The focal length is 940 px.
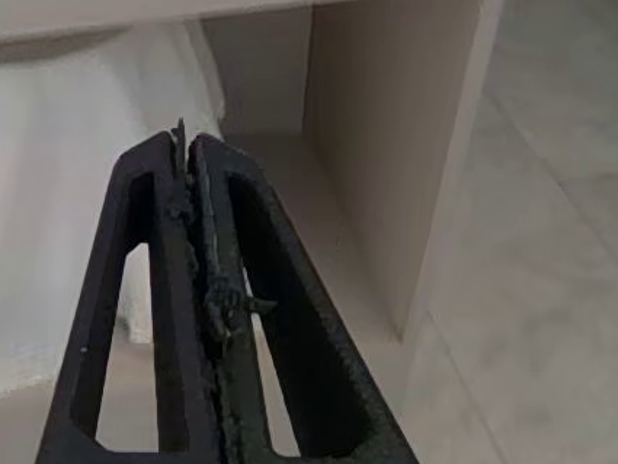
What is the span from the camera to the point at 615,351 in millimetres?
1461

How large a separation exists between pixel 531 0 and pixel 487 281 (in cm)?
79.0

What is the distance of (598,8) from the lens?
2079mm

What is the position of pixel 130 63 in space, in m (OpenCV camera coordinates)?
(-0.142, -0.134, 0.736)

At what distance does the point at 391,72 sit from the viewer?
85.3 cm

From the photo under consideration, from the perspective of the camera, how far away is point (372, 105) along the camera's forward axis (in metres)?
0.915

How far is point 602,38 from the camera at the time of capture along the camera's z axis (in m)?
2.003

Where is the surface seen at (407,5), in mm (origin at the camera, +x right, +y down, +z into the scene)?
(76, -184, 795)

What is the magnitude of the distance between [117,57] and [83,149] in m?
0.081

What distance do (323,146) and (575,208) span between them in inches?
27.74

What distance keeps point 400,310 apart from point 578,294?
689mm

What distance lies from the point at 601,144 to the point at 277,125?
81.8 cm

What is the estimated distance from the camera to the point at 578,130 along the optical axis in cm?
179.7

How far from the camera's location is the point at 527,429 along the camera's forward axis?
1353 mm

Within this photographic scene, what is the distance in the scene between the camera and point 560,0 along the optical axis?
2086 mm

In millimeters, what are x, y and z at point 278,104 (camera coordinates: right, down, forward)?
(-40, -151, 1130)

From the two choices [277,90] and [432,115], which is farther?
[277,90]

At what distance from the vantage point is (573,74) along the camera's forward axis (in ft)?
6.259

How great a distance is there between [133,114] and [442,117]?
24.1 centimetres
